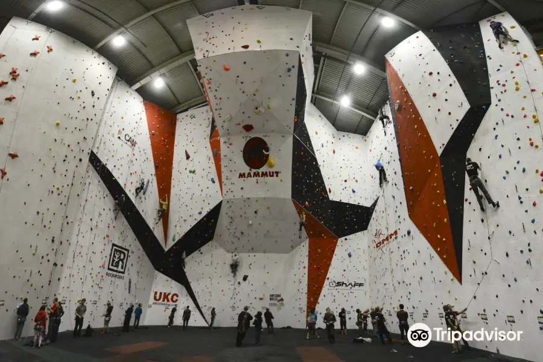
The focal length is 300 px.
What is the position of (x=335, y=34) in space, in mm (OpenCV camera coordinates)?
(2084, -4790, 9844)

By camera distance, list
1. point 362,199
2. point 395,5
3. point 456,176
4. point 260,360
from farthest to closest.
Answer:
1. point 362,199
2. point 395,5
3. point 456,176
4. point 260,360

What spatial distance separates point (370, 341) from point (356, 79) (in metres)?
8.74

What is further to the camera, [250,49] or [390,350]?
[250,49]

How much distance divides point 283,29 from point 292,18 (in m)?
0.41

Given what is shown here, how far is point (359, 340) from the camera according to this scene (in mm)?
7414

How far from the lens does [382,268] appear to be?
1035 cm

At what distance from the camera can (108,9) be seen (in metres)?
8.55

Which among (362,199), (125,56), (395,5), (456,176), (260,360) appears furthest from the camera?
(362,199)

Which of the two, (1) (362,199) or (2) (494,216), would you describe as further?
(1) (362,199)

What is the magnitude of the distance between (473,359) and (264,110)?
8.43m

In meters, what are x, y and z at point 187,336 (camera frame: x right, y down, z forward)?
(-2.23, 4.13, 7.97)

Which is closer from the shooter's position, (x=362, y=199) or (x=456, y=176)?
(x=456, y=176)

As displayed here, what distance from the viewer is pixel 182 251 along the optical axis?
1188 centimetres

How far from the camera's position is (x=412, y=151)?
8.49 m

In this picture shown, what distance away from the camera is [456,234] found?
264 inches

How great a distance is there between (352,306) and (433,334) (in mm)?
4150

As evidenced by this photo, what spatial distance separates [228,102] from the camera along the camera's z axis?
10242mm

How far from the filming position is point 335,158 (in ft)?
42.7

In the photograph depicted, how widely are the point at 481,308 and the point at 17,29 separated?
12.8 m

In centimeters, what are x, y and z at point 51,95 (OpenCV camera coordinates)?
(-602, -235, 823)

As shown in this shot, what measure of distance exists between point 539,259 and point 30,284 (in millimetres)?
10431

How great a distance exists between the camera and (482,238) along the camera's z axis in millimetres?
6051
